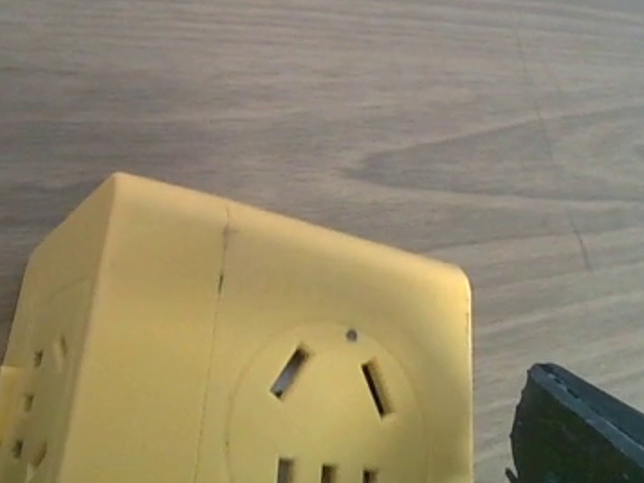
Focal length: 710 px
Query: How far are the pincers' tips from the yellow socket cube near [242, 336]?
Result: approx. 0.013 m
